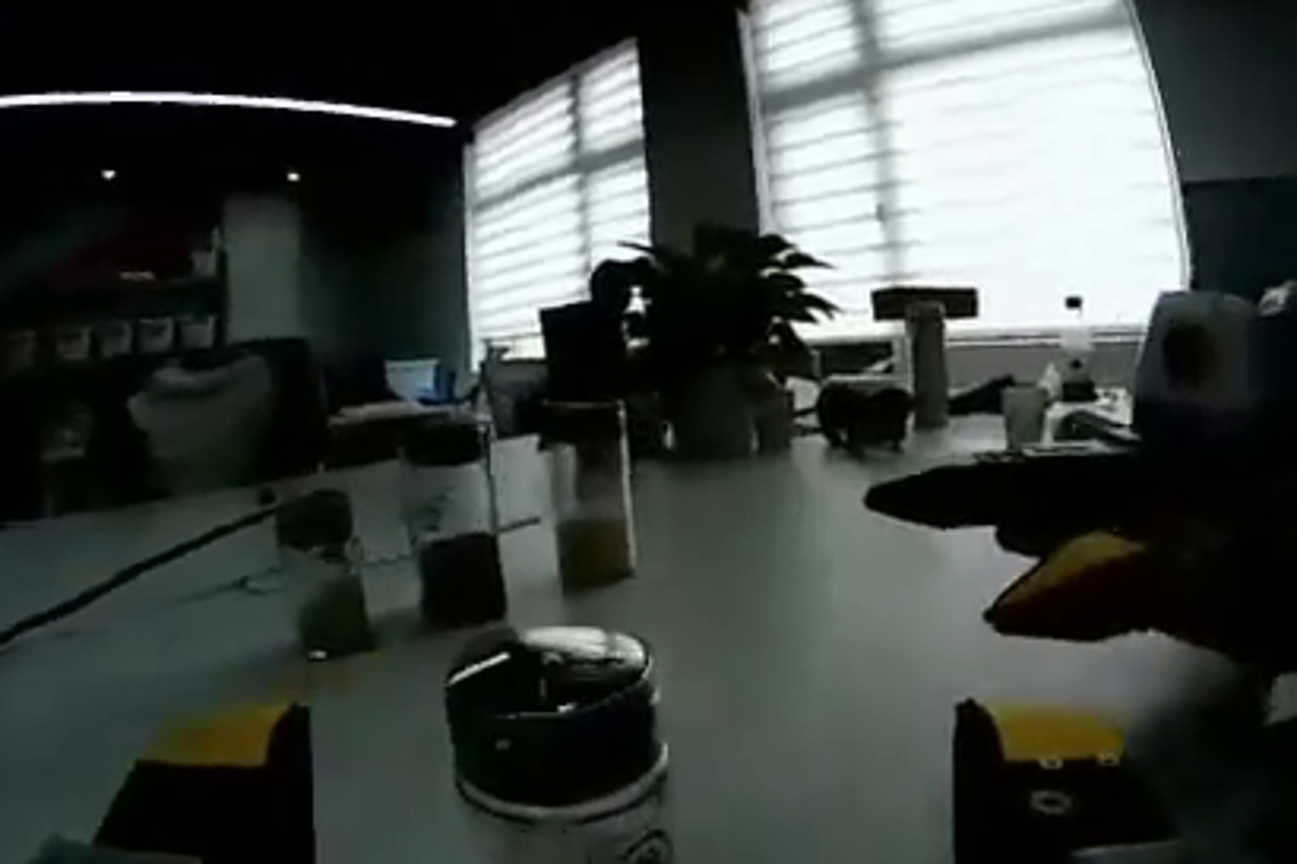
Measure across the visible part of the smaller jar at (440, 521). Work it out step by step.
Real size ≈ 5.0 cm
Endpoints: (409, 525), (494, 516)
Size in pixels = √((494 − 409)² + (525 − 516)²) = 85 px
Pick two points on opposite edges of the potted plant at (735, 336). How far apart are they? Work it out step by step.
Real size ≈ 31.0 cm
Endpoints: (646, 366), (832, 304)
Size in pixels = √((832 − 646)² + (366 − 304)²) = 196 px
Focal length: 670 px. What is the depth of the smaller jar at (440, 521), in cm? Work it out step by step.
Distance from the camera = focal length × real size / size in pixels = 670 × 5.0 / 85 = 39.4 cm
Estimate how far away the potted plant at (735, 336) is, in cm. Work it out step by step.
Distance from the camera = focal length × real size / size in pixels = 670 × 31.0 / 196 = 106.0 cm
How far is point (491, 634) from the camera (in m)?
0.357
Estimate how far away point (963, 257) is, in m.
2.176
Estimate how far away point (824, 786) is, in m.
0.196
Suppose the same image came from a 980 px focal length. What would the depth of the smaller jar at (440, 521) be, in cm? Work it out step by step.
Distance from the camera = focal length × real size / size in pixels = 980 × 5.0 / 85 = 57.6 cm
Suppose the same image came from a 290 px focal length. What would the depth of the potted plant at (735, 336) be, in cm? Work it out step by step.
Distance from the camera = focal length × real size / size in pixels = 290 × 31.0 / 196 = 45.9 cm
